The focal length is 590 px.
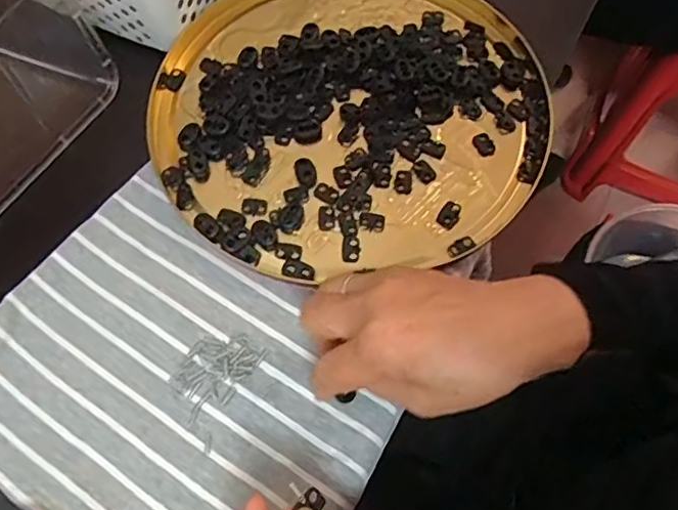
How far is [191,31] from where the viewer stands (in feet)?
1.576

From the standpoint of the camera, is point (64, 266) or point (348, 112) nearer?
point (64, 266)

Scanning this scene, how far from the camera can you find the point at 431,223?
406 millimetres

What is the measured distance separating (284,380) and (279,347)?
2.2 cm

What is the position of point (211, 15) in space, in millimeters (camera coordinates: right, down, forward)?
(-107, -201, 485)

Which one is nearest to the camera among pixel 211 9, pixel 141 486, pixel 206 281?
pixel 141 486

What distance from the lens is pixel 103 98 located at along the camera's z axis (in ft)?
1.514

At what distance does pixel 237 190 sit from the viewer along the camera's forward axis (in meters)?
0.422

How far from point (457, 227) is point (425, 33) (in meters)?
0.182

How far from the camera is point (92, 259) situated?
402 millimetres

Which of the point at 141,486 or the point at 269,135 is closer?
the point at 141,486

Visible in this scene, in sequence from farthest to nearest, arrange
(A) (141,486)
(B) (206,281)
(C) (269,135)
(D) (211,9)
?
(D) (211,9) → (C) (269,135) → (B) (206,281) → (A) (141,486)

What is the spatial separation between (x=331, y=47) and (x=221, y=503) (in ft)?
1.119

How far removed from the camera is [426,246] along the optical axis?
39.9 centimetres

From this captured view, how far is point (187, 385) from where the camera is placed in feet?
1.189

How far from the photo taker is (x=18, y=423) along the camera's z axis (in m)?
0.355

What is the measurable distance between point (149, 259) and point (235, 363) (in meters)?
0.099

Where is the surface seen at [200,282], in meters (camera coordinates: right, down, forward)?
(-0.093, 0.018, 0.395)

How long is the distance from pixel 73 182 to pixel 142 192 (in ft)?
0.950

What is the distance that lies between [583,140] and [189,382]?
108.4 centimetres

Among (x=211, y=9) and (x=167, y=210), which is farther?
(x=211, y=9)

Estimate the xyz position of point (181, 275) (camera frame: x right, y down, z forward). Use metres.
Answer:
(-0.107, 0.014, 0.397)

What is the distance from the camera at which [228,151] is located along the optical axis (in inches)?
17.01
